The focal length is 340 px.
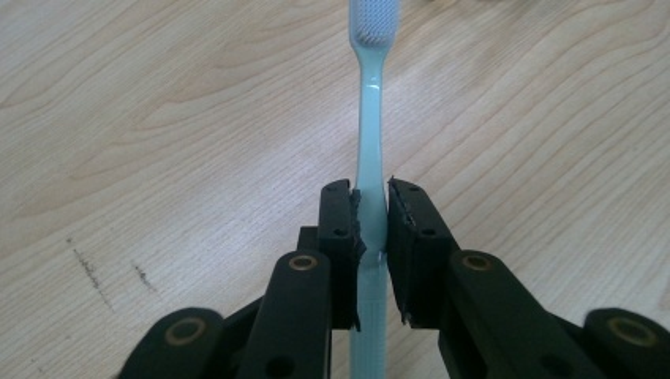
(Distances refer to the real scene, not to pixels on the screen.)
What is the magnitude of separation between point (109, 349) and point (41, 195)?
8.6 cm

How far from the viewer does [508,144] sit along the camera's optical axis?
174 mm

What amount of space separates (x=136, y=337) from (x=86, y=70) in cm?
14.2

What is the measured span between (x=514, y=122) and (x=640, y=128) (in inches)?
2.48

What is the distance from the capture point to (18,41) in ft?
0.609

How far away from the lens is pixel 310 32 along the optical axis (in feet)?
0.601

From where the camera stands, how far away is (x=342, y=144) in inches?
6.90

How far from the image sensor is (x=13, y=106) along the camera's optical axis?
181mm

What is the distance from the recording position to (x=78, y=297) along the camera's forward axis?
168mm

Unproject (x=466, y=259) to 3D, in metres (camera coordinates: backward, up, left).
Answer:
(-0.074, -0.015, -0.029)

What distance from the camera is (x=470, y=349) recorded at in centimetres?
6.8

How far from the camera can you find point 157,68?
182 mm

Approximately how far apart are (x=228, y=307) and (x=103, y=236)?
0.073m

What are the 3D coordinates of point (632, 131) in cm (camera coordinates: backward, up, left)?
(-17.3, 2.9, -15.1)
